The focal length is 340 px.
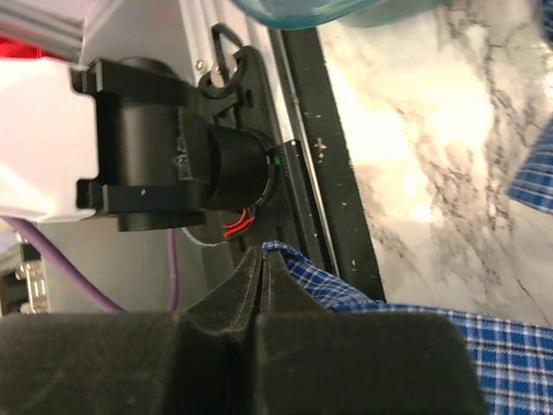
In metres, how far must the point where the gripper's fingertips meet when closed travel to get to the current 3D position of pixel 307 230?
0.11

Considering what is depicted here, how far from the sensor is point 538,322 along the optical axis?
0.573ft

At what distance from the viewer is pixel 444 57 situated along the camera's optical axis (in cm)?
20.0

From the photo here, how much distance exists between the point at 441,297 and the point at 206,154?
6.37 inches

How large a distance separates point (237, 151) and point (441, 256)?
146 mm

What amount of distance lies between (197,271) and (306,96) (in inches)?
7.45

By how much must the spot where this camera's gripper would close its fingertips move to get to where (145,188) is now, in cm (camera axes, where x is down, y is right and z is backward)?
(-2.9, -5.5, -0.7)

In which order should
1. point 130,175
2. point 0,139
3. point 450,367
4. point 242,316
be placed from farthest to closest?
point 130,175, point 0,139, point 242,316, point 450,367

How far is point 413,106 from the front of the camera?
211 millimetres

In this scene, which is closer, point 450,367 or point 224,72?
point 450,367

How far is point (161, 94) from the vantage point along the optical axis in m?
0.16

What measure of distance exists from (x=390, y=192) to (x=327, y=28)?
0.13m

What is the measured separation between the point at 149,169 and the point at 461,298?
0.608 ft

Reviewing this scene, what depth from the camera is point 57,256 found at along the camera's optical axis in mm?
177

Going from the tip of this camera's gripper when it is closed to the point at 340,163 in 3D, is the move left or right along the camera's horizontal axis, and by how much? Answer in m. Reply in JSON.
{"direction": "right", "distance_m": 0.050}

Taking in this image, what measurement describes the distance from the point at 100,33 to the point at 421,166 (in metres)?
0.43

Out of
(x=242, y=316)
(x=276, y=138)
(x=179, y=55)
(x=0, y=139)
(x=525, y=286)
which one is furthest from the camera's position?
(x=179, y=55)

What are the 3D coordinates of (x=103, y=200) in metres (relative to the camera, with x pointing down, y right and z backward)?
(-0.004, -0.076, -0.146)

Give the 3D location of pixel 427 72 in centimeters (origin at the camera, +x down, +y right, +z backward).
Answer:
(-8.4, 9.1, -20.6)

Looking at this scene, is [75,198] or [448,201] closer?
[75,198]

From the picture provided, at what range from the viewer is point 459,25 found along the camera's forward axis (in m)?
0.20

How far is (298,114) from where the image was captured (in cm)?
26.2

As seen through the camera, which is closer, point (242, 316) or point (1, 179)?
point (242, 316)

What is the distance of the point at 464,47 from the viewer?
0.19 meters

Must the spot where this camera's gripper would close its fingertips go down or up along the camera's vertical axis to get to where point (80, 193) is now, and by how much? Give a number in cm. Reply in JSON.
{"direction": "up", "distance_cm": 2.6}

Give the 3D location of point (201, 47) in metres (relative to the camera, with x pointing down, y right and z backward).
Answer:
(-0.152, -0.073, -0.317)

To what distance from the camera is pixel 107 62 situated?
0.15 m
